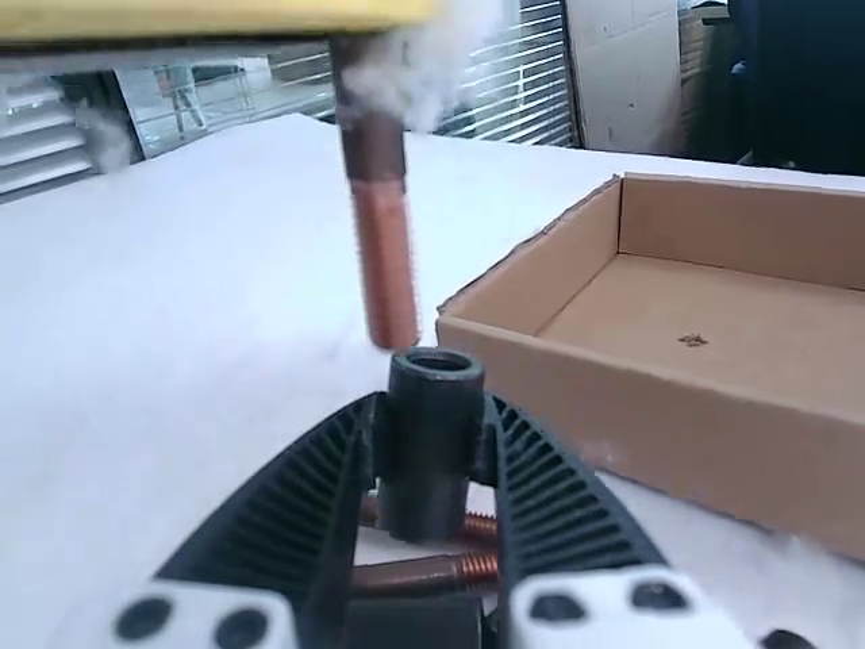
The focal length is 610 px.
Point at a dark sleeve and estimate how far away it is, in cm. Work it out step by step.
Position in the image: (433, 460)
Edges: (417, 543), (435, 348)
Size in the image = sqrt((435 - 417)^2 + (543 - 348)^2) = 196 px
Real size: about 3.9 cm
Distance from the camera = focal length * real size / size in the image = 610 * 3.9 / 196 = 12.1 cm
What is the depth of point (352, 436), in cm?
11.1
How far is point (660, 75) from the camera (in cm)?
127.3
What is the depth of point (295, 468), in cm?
10.2
